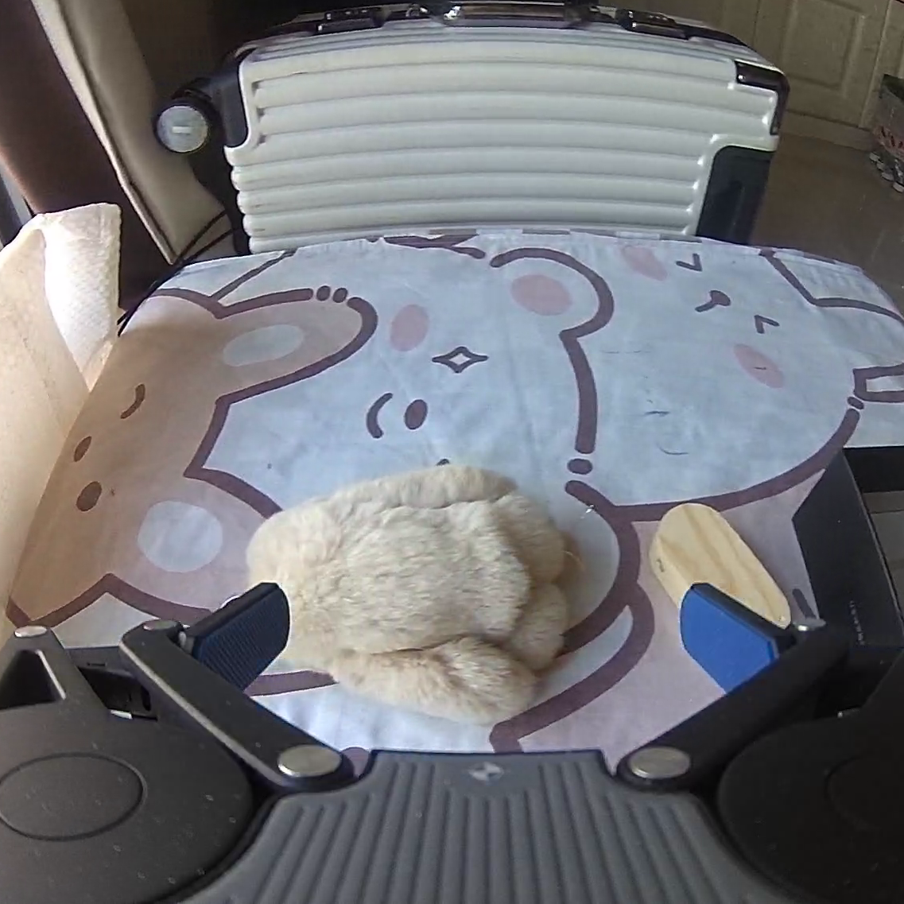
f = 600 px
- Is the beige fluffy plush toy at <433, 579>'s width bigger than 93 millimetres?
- yes
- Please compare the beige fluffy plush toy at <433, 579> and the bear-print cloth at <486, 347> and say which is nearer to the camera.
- the beige fluffy plush toy
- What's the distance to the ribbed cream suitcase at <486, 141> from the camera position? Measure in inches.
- about 17.2 inches
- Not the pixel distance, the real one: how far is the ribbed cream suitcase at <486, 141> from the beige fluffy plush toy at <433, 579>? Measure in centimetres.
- about 36.4 centimetres
